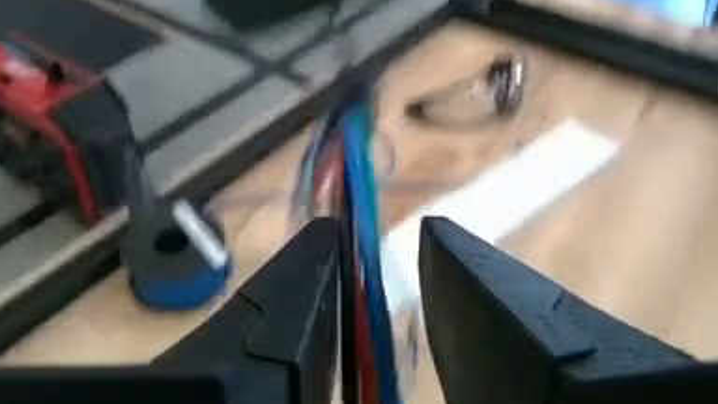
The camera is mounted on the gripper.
Operator: What is the distance that the fingertips are from the white strip @ column 509, row 193?
(A) 39.7 cm
(B) 57.4 cm
(C) 27.5 cm
Robot: A
